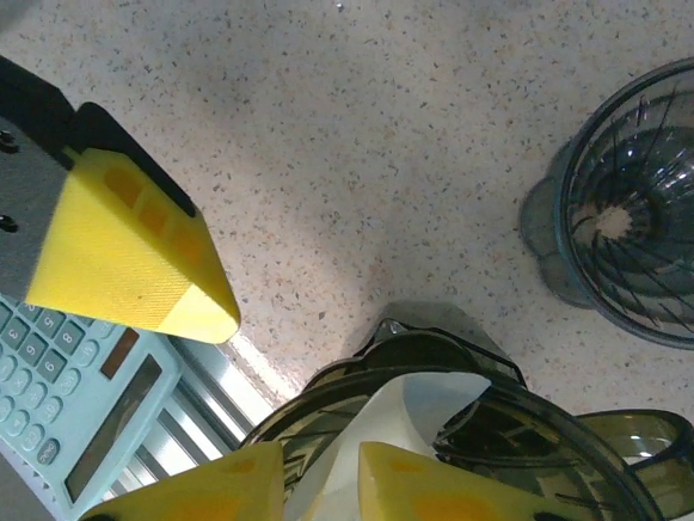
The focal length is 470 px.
If the white coffee filter located at (390, 412) were stacked directly on top of the pale blue calculator located at (43, 382), which way would the white coffee filter located at (390, 412) have to shift sideways in the image: left or right?
Left
If the arm picks up the white coffee filter located at (390, 412) and sets it down on the pale blue calculator located at (43, 382), is its sideways motion in the image leftward?
Yes
